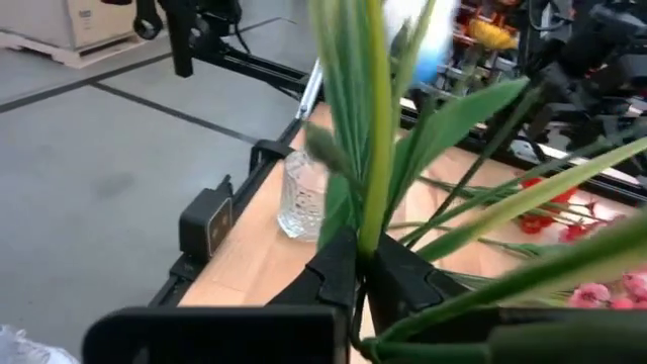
distance from the point at (162, 47) to the vase at (304, 197) (mm)?
3090
Estimate depth: the point at (77, 165). (Unit: mm)
1509
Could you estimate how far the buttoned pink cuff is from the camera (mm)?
No buttoned pink cuff in this image.
The point at (152, 89): how much farther than the point at (549, 26) (mm)?
1690
